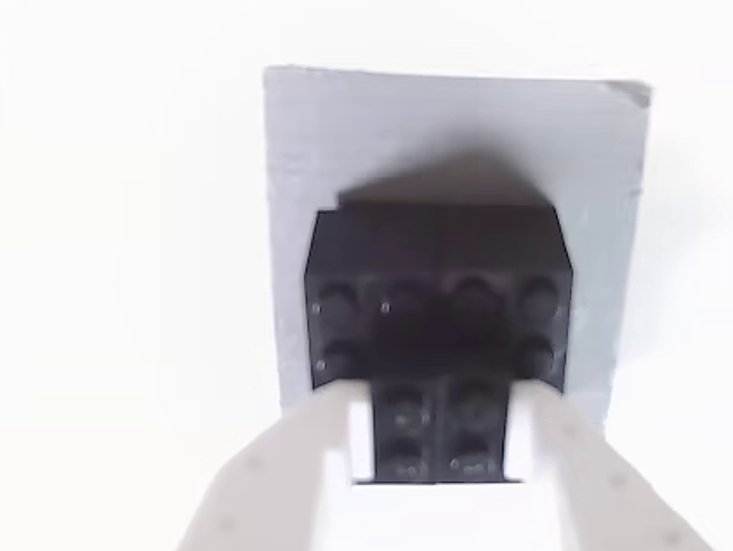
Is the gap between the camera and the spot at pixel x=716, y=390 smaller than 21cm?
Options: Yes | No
Yes
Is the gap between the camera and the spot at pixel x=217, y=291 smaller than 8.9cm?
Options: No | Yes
No
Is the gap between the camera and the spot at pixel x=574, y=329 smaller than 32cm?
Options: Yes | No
Yes
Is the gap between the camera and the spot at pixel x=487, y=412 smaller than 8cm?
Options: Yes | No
No
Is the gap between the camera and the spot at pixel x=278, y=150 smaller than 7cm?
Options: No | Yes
No
